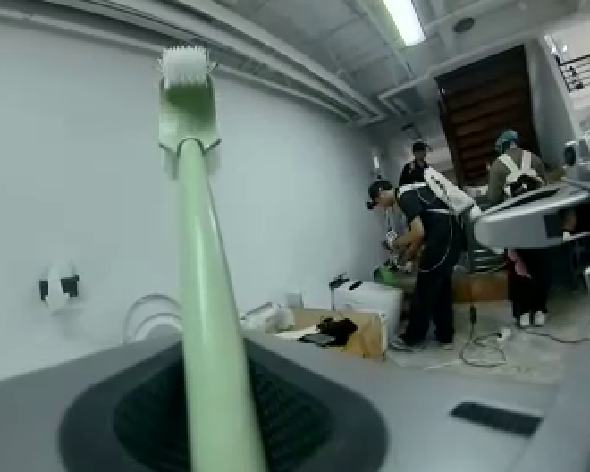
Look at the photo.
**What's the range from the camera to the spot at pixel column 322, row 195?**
2.84 m

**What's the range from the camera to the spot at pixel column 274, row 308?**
1.74 m

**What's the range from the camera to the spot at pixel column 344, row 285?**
2.74 m

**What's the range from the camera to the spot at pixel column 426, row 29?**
2.12 m

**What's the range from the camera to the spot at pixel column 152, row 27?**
1.22 m

